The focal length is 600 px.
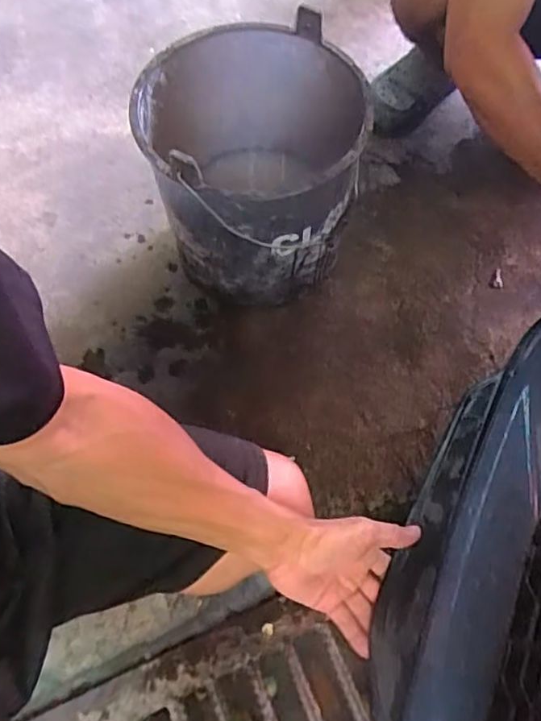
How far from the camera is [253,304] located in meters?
0.919

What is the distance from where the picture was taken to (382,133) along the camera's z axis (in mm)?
1054

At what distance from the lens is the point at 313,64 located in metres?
0.822

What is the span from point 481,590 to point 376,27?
1.155m

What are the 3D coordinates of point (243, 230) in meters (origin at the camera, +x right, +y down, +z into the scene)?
(-0.032, -0.158, 0.725)

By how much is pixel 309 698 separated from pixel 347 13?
4.207 feet

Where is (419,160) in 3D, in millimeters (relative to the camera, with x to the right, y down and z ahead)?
(270, -362, 1061)

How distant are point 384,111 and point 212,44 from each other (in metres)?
0.370

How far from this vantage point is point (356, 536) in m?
0.543

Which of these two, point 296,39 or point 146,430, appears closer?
point 146,430

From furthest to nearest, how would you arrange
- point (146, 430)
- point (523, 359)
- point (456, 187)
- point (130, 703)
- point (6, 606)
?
point (456, 187), point (130, 703), point (523, 359), point (6, 606), point (146, 430)

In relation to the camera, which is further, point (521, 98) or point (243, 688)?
point (243, 688)

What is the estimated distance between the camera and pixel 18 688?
47.3 centimetres

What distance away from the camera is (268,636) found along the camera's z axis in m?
0.776

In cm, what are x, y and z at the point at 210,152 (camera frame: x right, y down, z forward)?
(-10.2, -35.1, 99.9)

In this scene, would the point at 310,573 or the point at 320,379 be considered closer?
the point at 310,573

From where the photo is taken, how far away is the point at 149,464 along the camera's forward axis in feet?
1.511

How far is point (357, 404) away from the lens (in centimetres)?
86.1

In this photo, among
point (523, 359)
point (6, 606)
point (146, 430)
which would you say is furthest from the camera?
point (523, 359)

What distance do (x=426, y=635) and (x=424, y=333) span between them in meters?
0.472

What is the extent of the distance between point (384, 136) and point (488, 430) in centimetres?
62.6

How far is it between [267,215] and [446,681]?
0.497 meters

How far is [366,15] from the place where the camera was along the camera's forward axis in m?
1.252
